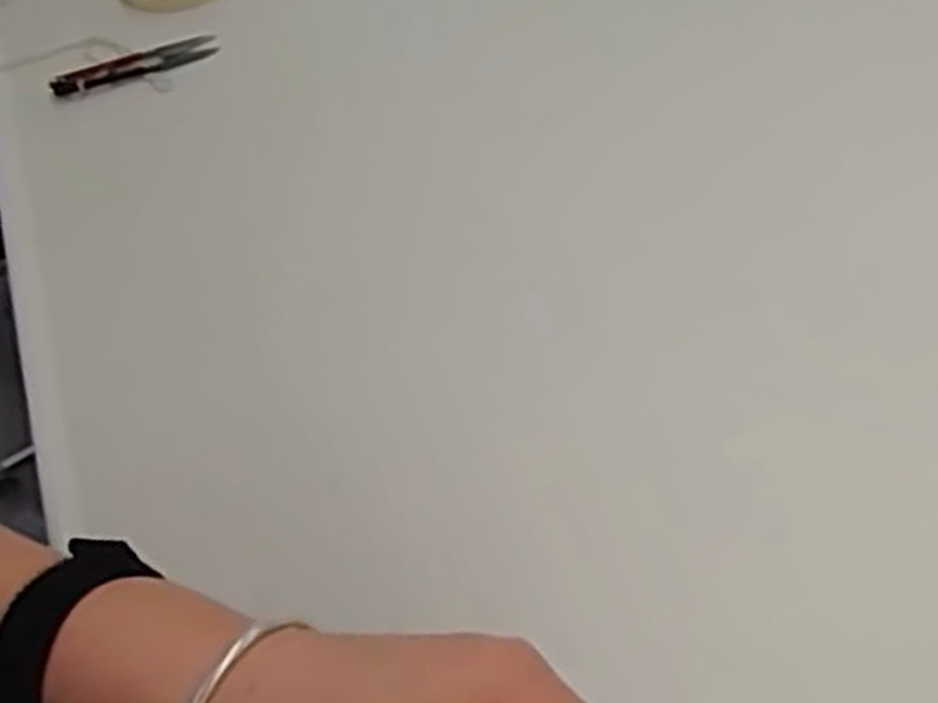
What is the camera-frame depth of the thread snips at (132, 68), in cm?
64.7
